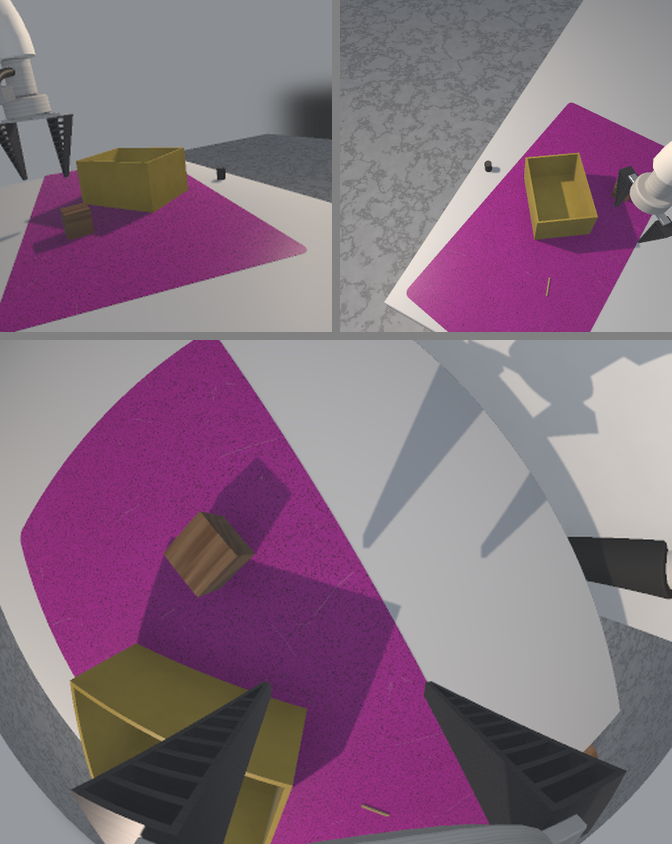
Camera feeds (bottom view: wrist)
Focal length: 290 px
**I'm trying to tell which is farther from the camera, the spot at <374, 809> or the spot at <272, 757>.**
the spot at <374, 809>

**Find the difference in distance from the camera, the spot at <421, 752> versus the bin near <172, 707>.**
2.6 inches

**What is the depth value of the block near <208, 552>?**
6.3 inches

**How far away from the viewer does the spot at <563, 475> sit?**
11.2 inches

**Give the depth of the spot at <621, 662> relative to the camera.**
44.5 inches

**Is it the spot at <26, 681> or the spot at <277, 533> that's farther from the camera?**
the spot at <26, 681>

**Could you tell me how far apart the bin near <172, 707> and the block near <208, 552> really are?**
4.1 inches

